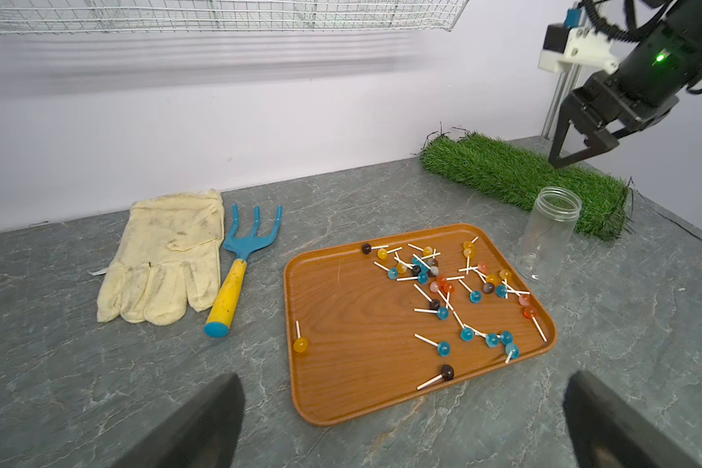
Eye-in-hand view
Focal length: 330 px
Q: Quick one: lateral offset from the jaws to the tiny lollipop candies at (450, 291)?
1: 72 mm left
2: 72 mm right
A: 2
Q: Along the approach axis only, how far from the fingertips to the tiny lollipop candies at (450, 291)?
1: 273 mm
2: 36 mm
3: 140 mm
4: 71 mm
A: 1
